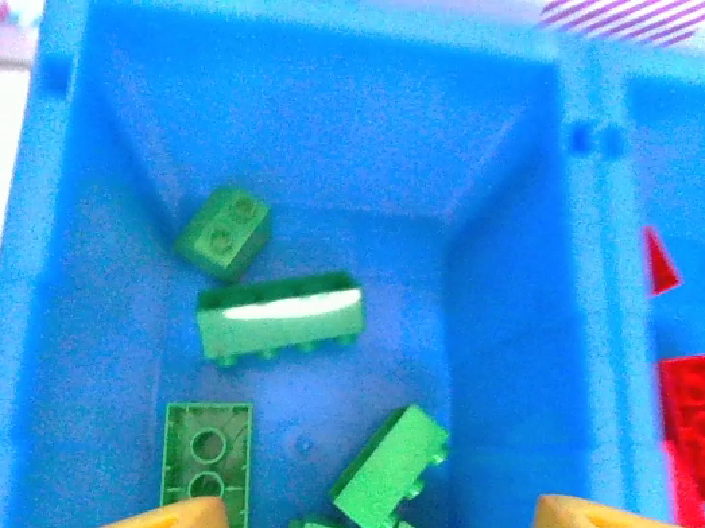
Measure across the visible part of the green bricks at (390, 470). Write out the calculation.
True span ≈ 4.8 cm
Edges: (352, 520), (431, 418)
Span in pixels = √((431 - 352)² + (520 - 418)²) = 129 px
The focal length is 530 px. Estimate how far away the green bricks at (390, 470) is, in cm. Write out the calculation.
Distance = focal length · true span / span in pixels = 530 · 4.8 / 129 = 19.7 cm
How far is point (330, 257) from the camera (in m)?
0.243
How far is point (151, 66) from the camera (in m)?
0.156
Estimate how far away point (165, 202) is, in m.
0.210
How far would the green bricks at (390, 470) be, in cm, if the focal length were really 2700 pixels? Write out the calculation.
Distance = focal length · true span / span in pixels = 2700 · 4.8 / 129 = 100.5 cm
